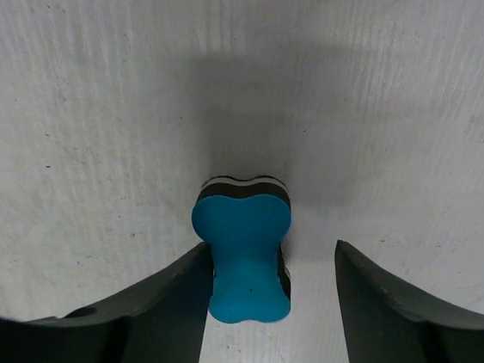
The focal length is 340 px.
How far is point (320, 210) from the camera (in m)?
0.169
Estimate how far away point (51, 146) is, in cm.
15.6
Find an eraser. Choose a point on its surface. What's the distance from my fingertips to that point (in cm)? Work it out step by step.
Where the fingertips would meet: at (273, 250), depth: about 14.9 cm
Eraser: at (246, 258), depth: about 14.4 cm
Ahead = object depth - fingertip depth = 14.4 - 14.9 = -0.5 cm
Right of the fingertips: about -1.1 cm
Down from the fingertips: about 0.3 cm
Straight-line distance = sqrt(ahead^2 + right^2 + down^2) = sqrt((-0.5)^2 + (-1.1)^2 + 0.3^2) = 1.2 cm
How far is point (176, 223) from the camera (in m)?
0.177
